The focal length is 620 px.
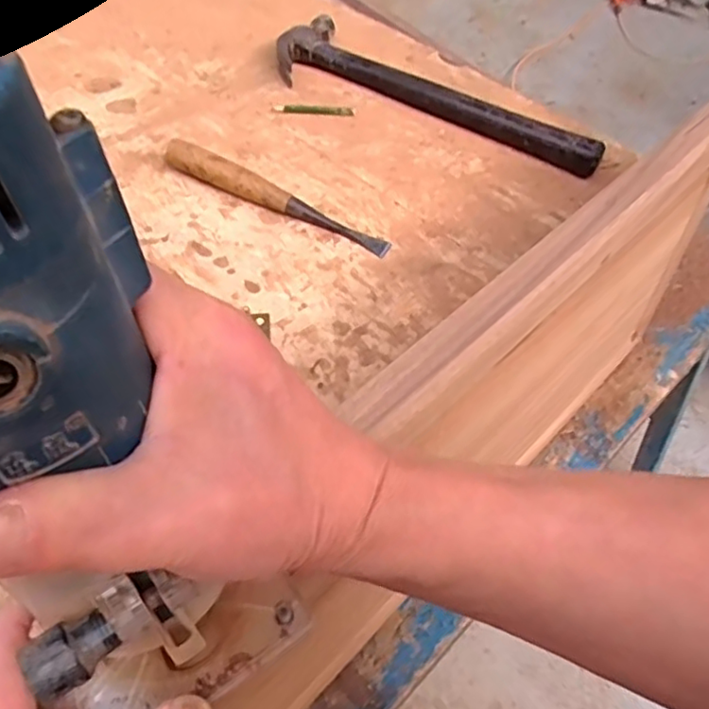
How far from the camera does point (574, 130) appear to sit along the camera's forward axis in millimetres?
659

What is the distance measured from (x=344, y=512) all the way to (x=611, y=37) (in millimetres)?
2611

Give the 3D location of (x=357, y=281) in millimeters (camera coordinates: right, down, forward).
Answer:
(3, -64, 543)

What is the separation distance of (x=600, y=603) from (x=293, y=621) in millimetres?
121

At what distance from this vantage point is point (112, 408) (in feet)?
0.487

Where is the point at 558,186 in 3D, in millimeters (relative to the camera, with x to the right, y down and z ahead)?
(211, -173, 639)

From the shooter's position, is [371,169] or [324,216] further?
[371,169]

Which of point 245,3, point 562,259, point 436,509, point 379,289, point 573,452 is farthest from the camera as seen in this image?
point 245,3

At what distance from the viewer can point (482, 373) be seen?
15.50 inches

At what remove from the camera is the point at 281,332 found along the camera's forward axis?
0.504m

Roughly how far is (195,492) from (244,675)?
117 mm

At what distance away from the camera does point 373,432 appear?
0.325 meters

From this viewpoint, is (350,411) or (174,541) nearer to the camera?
(174,541)

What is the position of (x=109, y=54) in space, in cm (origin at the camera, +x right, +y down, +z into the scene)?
(-29.8, -36.4, 75.8)

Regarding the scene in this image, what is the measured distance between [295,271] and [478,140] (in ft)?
0.918

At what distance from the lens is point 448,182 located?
0.636 meters

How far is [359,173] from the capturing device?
638 mm

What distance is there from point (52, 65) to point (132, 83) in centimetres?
10.3

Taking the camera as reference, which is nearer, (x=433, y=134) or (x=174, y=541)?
(x=174, y=541)

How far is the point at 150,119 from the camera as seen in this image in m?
0.683

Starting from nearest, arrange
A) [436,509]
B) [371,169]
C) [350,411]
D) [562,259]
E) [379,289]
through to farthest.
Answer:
[436,509], [350,411], [562,259], [379,289], [371,169]

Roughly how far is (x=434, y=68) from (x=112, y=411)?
2.438 feet

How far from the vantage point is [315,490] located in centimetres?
18.2
